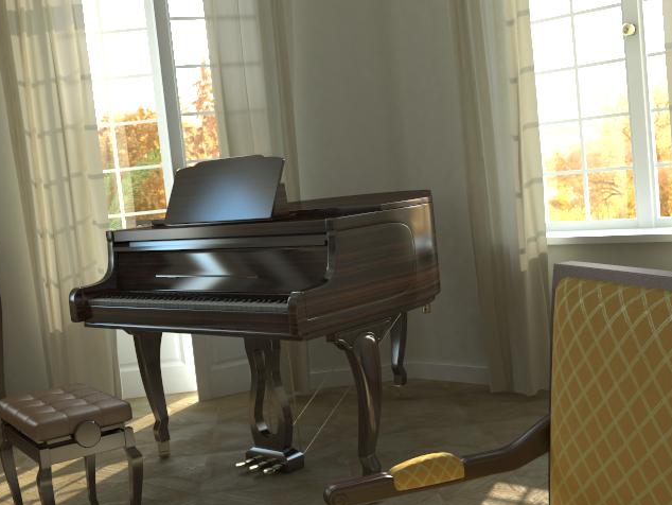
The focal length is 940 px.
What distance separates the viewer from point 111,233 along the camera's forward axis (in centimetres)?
452

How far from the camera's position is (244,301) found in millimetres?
3762

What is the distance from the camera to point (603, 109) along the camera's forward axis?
17.0 ft

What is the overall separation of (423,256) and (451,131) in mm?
1704

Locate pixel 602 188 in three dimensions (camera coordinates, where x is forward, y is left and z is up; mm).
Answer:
(5252, -1483, 357)

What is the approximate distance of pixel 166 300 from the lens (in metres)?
4.08

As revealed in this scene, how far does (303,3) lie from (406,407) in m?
2.48

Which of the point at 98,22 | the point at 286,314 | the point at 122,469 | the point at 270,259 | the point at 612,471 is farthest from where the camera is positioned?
the point at 98,22

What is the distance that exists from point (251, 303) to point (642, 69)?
2614mm

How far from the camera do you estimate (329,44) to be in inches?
225

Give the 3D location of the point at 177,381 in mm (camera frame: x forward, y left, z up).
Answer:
(6126, 1036, -841)

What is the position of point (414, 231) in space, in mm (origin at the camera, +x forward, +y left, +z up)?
(3919, -328, 86)

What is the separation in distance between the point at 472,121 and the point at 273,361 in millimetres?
1828

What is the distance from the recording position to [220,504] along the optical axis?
3.92 m

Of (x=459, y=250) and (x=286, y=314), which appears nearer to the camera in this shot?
(x=286, y=314)

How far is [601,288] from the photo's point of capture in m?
1.83

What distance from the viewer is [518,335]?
5135mm

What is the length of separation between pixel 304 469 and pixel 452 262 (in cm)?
182

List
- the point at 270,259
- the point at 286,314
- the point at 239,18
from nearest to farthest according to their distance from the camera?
the point at 286,314, the point at 270,259, the point at 239,18

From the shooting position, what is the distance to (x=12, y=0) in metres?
5.41

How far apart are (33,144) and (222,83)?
3.83 feet

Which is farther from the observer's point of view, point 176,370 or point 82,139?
point 176,370

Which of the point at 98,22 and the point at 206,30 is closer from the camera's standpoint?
the point at 206,30
